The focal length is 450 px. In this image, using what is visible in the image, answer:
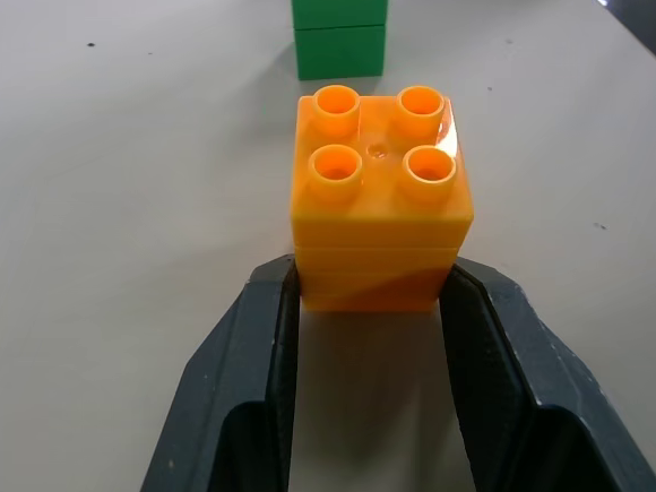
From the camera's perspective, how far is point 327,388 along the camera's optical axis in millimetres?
96

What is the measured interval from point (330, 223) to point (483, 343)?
31mm

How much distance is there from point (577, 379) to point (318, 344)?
0.183 feet

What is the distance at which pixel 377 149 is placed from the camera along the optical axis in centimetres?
8.3

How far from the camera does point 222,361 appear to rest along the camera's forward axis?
6.4 centimetres

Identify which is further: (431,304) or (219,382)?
(431,304)

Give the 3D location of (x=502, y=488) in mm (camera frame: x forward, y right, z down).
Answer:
(64, 26, 36)

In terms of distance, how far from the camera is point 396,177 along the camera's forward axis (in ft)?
0.26

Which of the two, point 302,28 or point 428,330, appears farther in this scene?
point 302,28

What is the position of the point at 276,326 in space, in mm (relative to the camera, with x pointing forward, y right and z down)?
(68, -8, 12)

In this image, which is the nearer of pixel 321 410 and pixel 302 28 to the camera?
pixel 321 410

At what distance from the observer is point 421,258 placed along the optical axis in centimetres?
8.2

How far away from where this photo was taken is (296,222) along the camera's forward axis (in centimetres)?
7.5

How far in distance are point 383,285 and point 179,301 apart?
51 mm

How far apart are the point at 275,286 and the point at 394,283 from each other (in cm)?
2.5

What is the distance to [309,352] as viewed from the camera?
101 millimetres

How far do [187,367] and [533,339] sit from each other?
5.0 centimetres

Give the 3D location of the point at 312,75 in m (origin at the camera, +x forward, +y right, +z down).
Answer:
(0.166, -0.006, -0.064)

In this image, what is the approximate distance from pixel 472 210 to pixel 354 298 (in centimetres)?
3.1

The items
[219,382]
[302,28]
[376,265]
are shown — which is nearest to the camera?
[219,382]

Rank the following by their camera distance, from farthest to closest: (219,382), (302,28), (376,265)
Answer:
(302,28), (376,265), (219,382)

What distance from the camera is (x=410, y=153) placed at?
75 mm

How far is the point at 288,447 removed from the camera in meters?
0.07
